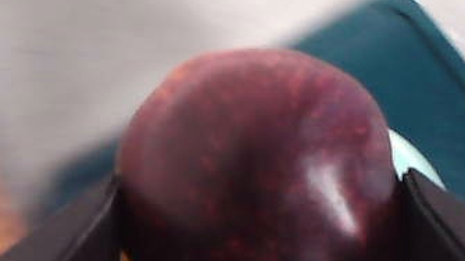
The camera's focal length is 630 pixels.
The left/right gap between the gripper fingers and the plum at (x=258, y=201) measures 2 millimetres to the left.
